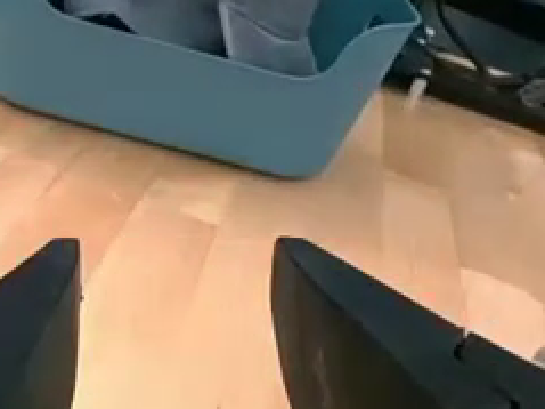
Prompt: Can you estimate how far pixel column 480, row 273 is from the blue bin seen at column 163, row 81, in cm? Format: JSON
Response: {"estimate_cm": 22}

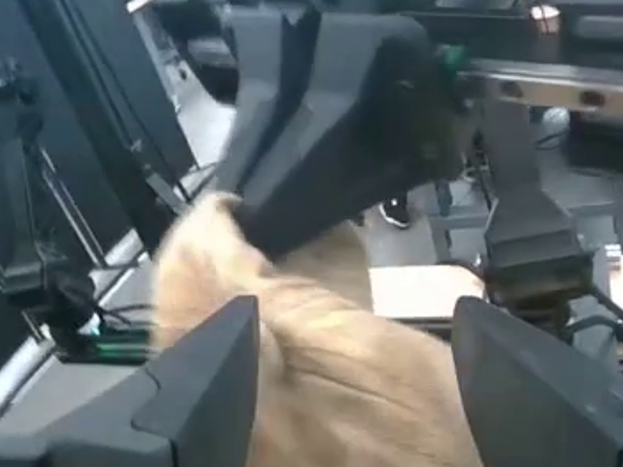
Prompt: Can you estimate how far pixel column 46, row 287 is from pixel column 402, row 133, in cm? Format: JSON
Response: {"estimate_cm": 68}

